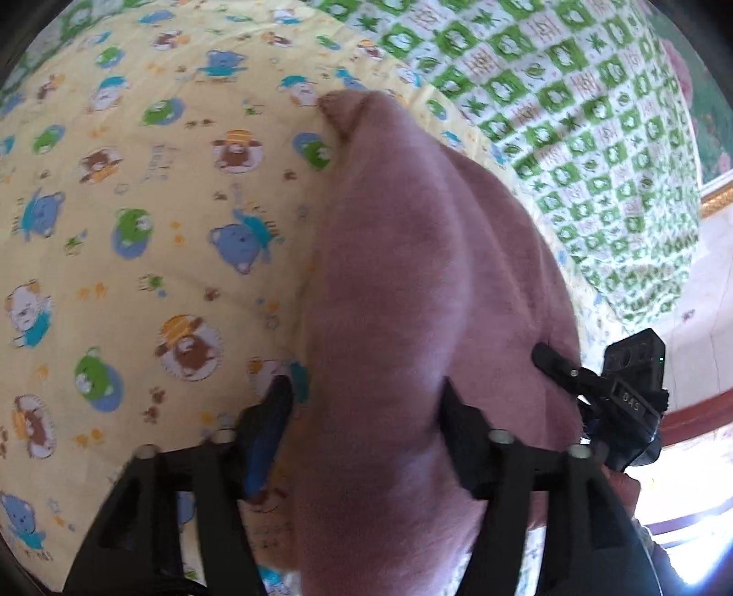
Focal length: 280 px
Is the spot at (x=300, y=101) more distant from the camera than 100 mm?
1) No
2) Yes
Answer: 2
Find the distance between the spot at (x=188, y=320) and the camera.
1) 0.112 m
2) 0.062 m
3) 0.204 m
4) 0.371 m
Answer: 1
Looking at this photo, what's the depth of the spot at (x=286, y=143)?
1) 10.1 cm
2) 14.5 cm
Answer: 2
